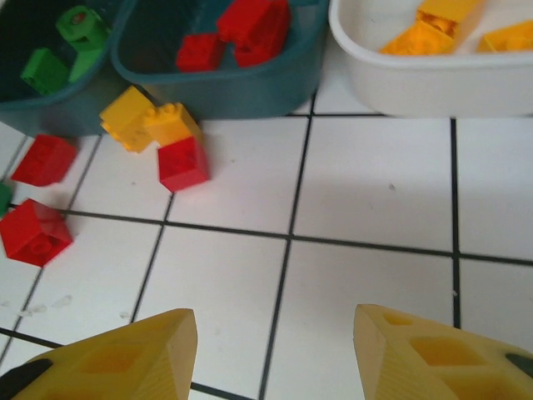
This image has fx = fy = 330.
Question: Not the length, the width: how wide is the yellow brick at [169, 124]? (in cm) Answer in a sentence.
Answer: The physical width of the yellow brick at [169, 124] comes out to 3.8 cm.

